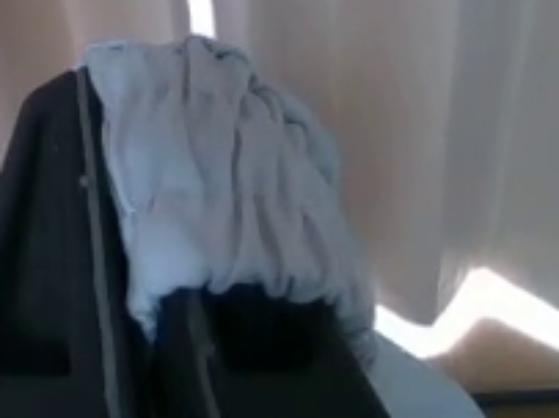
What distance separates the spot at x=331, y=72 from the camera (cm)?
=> 86.3cm
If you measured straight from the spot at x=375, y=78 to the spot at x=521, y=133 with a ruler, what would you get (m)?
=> 0.177m
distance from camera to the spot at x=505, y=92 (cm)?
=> 91.1cm
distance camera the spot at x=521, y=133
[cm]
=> 96.1cm
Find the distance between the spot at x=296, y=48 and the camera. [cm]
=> 82.1cm
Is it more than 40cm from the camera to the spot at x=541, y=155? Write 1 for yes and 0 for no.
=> 1
